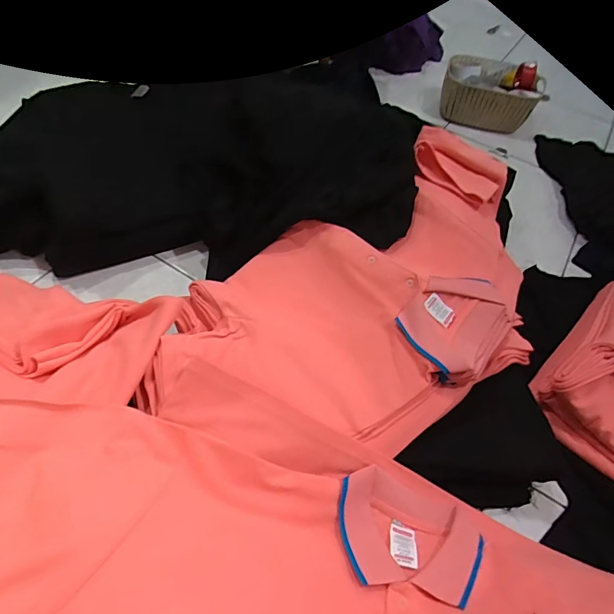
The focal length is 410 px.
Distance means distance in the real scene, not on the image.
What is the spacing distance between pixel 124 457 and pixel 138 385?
0.294ft

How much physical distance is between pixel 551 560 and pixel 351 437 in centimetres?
28.8

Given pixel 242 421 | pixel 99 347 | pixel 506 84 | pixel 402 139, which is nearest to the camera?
pixel 242 421

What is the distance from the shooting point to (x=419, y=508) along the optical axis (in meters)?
0.510

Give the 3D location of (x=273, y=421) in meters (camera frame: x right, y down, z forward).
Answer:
(-0.040, 0.134, 0.475)

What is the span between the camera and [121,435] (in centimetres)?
44.5

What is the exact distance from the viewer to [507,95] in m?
0.981

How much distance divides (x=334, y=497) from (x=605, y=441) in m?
0.412

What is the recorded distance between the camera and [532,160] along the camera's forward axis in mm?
959

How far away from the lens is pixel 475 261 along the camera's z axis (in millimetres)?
650

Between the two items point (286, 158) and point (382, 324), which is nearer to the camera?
point (382, 324)

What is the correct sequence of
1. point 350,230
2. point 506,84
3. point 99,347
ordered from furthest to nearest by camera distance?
point 506,84
point 350,230
point 99,347

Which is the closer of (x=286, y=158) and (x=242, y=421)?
(x=242, y=421)

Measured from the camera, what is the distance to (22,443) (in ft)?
1.376

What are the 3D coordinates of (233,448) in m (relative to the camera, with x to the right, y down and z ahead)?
(-0.084, 0.163, 0.468)

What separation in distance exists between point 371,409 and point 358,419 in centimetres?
2.2

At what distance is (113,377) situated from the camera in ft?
1.617

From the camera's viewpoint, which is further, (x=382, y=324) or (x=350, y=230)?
(x=350, y=230)

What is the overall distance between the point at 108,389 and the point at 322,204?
41.3 cm

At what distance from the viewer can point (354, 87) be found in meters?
0.687

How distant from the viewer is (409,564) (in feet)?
1.497

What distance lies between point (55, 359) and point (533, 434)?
65.6cm

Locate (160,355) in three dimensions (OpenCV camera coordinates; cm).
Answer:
(-18.3, 6.0, 50.9)
